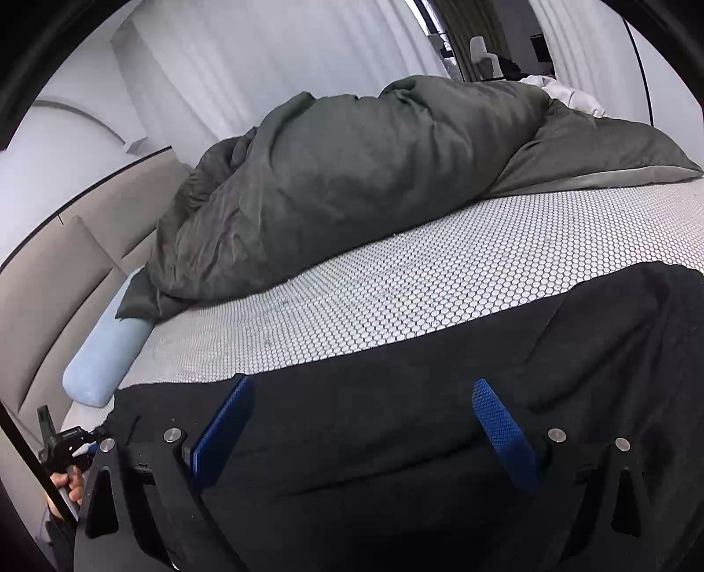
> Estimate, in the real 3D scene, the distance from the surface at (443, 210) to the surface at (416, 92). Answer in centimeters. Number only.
24.2
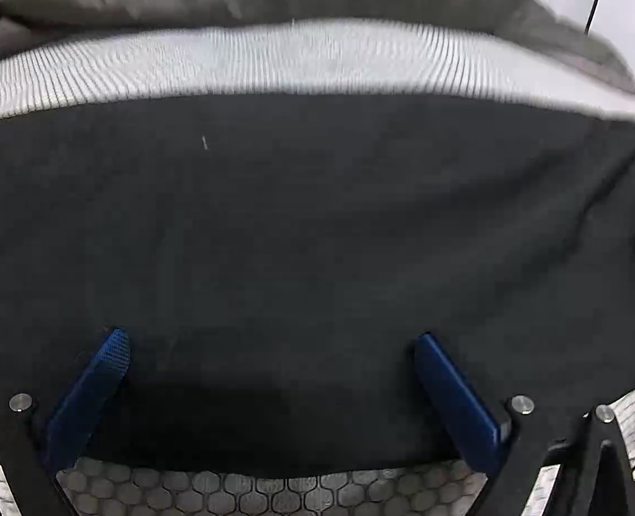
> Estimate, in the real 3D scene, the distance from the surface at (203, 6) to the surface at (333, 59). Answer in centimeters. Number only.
20.7
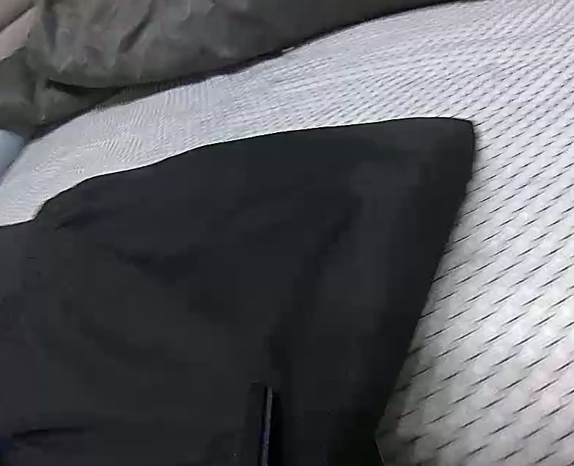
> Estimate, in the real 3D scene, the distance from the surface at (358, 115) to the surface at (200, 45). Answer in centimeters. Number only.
26.9
